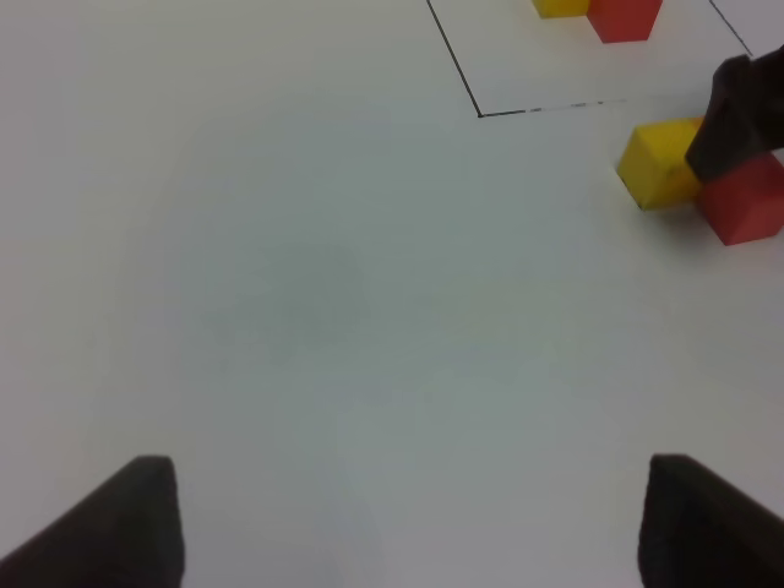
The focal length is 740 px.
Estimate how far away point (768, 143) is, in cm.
37.2
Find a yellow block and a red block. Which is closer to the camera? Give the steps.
Yellow block: at (654, 170), depth: about 47.0 cm
Red block: at (621, 21), depth: about 57.8 cm
Compare the depths: 47.0 < 57.8
Answer: yellow block
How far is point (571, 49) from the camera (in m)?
0.579
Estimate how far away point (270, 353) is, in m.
0.410
